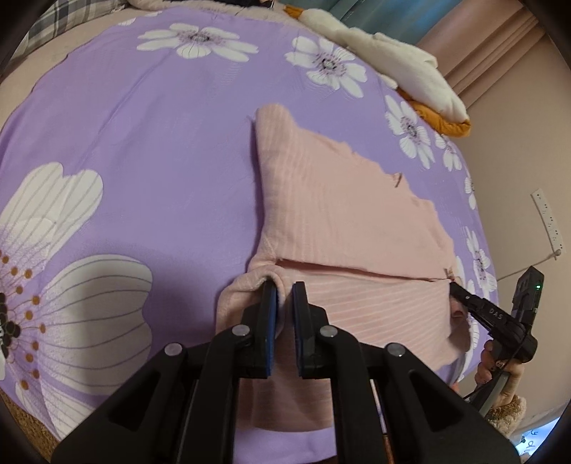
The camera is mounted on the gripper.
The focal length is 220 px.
### Where along the depth axis is the spot at x=170, y=275, counting from the camera, in cm?
11.2

### State how much farther from the camera the spot at x=229, y=140 is than the spot at x=256, y=316. (in cm)
9.2

### Find the distance between the spot at x=424, y=265 and the camera. (in cm)
23.6

### What distance separates the spot at x=121, y=237 from the spot at x=309, y=61, in cm?
54.6

### What's the camera's distance to the spot at x=244, y=76, in cm?
25.8

### Judge whether the spot at x=309, y=61 lies more than 29 cm away from the camera. Reply YES or NO.
YES

### Compute the depth of the spot at x=121, y=237 in camera coordinates. (in cm)
10.4

